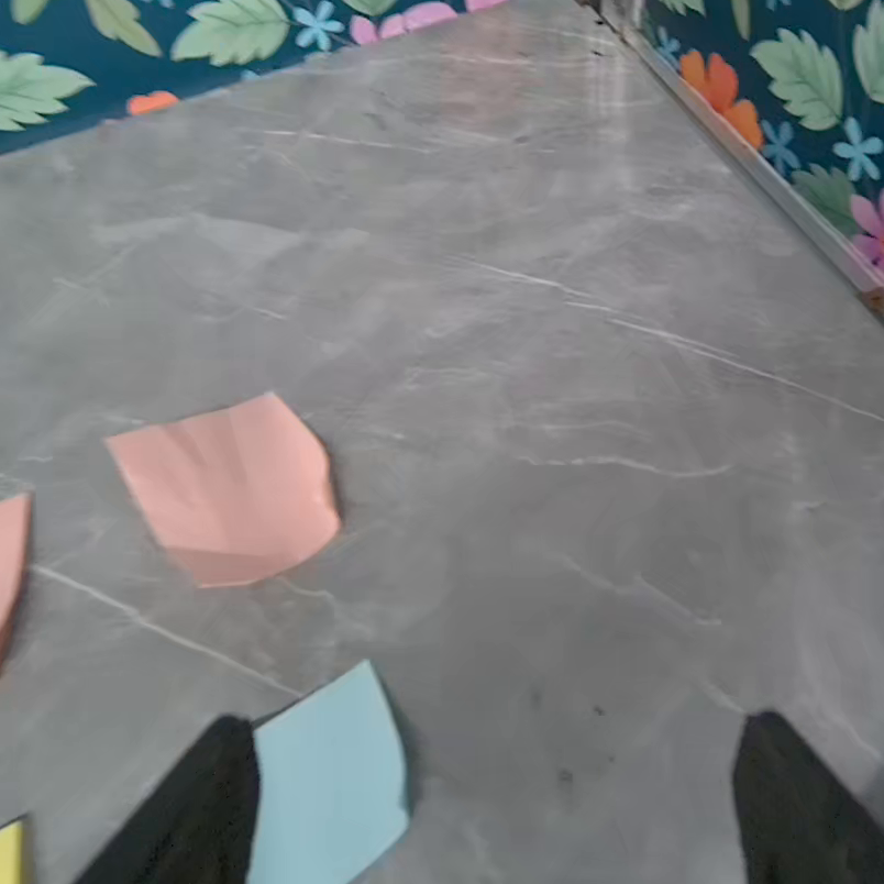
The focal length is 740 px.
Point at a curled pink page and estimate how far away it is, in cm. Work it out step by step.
Position in the image: (231, 472)
Edge pixels: (147, 520), (328, 468)
Apparent size = √((328 - 147)² + (520 - 468)²) = 188 px
Real size ≈ 7.9 cm
Distance from the camera = focal length · real size / apparent size = 740 · 7.9 / 188 = 31.1 cm
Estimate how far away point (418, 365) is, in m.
0.338
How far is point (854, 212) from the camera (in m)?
0.407
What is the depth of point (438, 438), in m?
0.313
